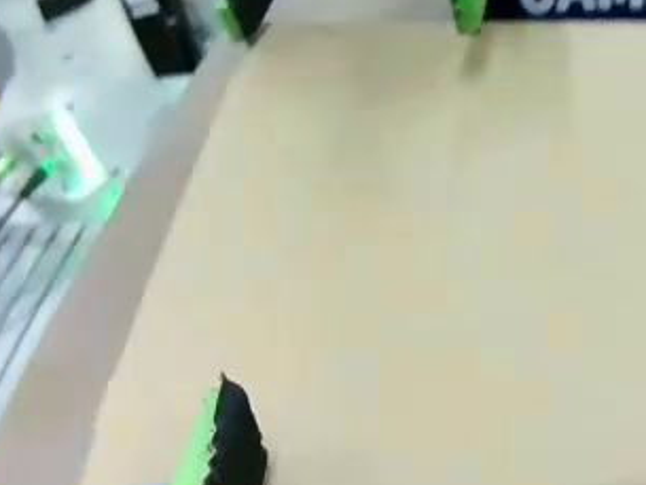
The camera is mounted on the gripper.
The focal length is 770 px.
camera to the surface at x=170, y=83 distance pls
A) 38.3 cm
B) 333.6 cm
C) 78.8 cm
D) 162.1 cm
C) 78.8 cm
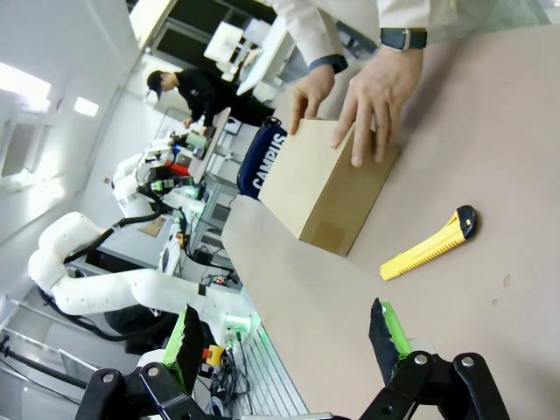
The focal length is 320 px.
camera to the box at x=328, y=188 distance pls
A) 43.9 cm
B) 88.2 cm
A) 43.9 cm
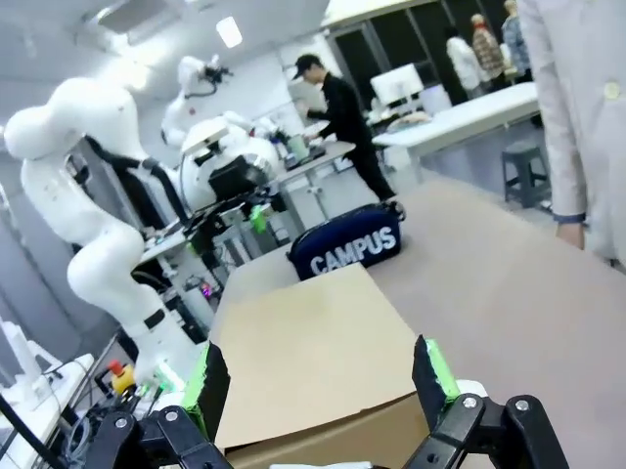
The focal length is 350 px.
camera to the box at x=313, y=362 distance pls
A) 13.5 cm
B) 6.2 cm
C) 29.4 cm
C) 29.4 cm
